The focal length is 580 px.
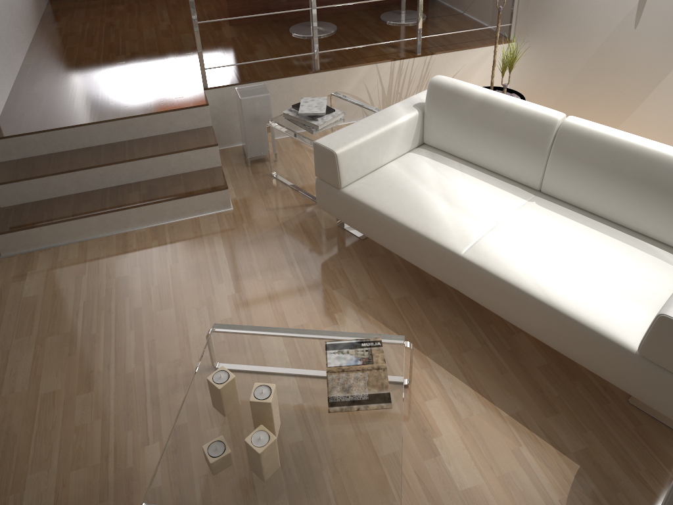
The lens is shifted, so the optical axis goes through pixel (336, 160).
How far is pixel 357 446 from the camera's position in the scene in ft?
5.75

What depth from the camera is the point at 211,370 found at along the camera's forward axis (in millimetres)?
2017

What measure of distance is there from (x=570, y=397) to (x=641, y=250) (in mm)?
634

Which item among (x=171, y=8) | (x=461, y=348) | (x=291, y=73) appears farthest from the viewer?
(x=171, y=8)

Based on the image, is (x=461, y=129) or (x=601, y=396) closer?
(x=601, y=396)

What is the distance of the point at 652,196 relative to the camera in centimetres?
228

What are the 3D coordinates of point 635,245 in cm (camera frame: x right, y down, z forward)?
(119, 34, 229)

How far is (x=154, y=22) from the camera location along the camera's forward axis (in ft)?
16.5

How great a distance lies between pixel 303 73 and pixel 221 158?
0.79 metres

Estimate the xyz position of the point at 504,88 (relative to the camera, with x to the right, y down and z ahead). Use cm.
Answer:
(107, -46, 368)

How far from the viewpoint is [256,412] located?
5.63 feet

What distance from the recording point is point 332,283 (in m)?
2.74

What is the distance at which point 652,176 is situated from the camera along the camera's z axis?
2.27m

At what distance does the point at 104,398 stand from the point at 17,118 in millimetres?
1929

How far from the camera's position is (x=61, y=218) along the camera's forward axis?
3.02 m

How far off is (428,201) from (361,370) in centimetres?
91

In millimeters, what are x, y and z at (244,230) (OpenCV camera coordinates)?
(-498, 381, 3127)

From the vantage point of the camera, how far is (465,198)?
2.61m

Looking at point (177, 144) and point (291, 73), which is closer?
point (177, 144)

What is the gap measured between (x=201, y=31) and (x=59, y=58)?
110 cm

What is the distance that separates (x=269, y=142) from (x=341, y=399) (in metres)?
1.90

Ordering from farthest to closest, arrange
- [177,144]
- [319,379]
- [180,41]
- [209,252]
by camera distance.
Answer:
[180,41] → [177,144] → [209,252] → [319,379]

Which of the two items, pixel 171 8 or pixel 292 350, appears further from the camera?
pixel 171 8
